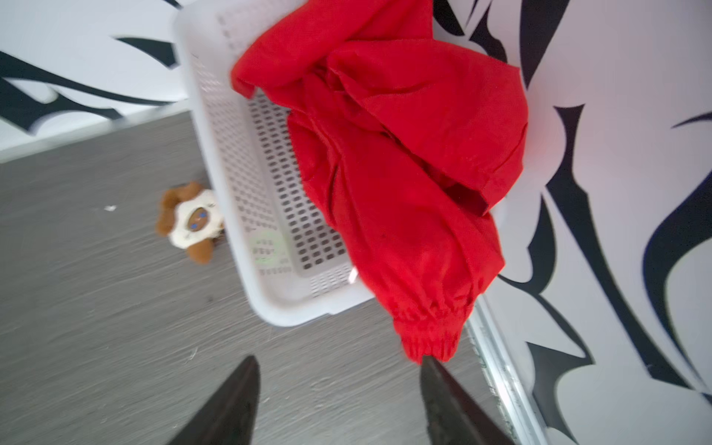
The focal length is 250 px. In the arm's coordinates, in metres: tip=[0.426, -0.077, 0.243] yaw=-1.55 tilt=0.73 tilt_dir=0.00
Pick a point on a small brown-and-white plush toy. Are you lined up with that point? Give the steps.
Small brown-and-white plush toy: pixel (191, 218)
Going straight down, the gripper lands at: (335, 318)
Offset right in the picture ≈ -0.169 m
Offset up in the picture ≈ 0.109 m
Picture right, in the arm's axes = (cos(yaw), sin(yaw)) = (cos(-1.55), sin(-1.55)) = (0.021, -1.000)
Picture up, in the arm's axes = (-sin(yaw), cos(yaw)) = (1.000, 0.021)
Move = offset right * picture right + offset up * picture up = -0.169 * (0.021, -1.000) + 0.109 * (1.000, 0.021) = (0.105, 0.171) m
New position = tip + move = (0.426, -0.077) + (0.105, 0.171) = (0.531, 0.094) m
Length of the move = sqrt(0.105^2 + 0.171^2) = 0.201 m
Lined up (within 0.02 m)? 0.201 >= 0.02, so no
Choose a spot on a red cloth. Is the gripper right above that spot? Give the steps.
Red cloth: pixel (406, 122)
Going straight down, the gripper lands at: (335, 318)
Offset right in the picture ≈ 0.066 m
Offset up in the picture ≈ 0.173 m
Picture right, in the arm's axes = (cos(yaw), sin(yaw)) = (cos(-1.55), sin(-1.55)) = (0.021, -1.000)
Picture up, in the arm's axes = (-sin(yaw), cos(yaw)) = (1.000, 0.021)
Move = offset right * picture right + offset up * picture up = 0.066 * (0.021, -1.000) + 0.173 * (1.000, 0.021) = (0.174, -0.062) m
New position = tip + move = (0.426, -0.077) + (0.174, -0.062) = (0.600, -0.139) m
Length of the move = sqrt(0.174^2 + (-0.062)^2) = 0.185 m
Lined up (within 0.02 m)? 0.185 >= 0.02, so no
